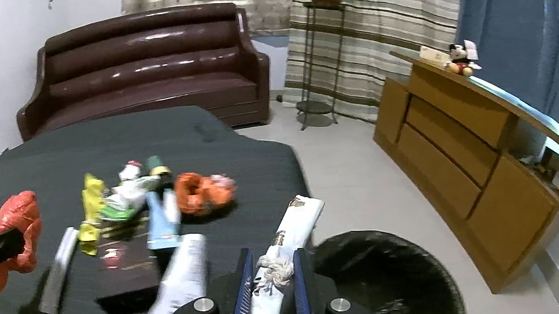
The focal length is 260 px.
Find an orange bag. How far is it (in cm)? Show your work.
Pixel: (201, 191)
Edges: (175, 193), (234, 197)
Size in the image = √((234 − 175)² + (197 − 193)²) = 59 px
Actual size ≈ 5.3 cm
Distance from the camera = focal length × actual size ÷ size in the image = 260 × 5.3 ÷ 59 = 23.4 cm
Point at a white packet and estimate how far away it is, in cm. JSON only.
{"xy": [187, 270], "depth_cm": 15.2}
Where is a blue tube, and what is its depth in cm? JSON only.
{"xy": [162, 224], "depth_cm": 19.0}
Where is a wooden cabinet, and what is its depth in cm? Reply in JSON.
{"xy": [472, 162], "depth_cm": 80.3}
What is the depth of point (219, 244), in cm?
20.4
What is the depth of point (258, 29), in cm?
180.1
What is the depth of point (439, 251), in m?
0.891
